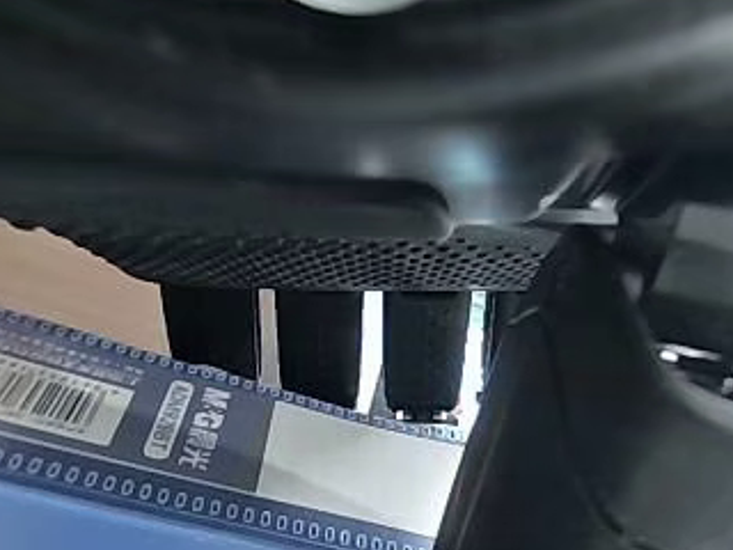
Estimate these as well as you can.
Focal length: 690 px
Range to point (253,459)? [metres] 0.104
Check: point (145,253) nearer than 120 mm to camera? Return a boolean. true
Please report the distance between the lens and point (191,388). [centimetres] 11.4
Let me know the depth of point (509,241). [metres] 0.095
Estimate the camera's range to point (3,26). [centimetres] 5.2
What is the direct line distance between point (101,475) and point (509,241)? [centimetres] 6.6
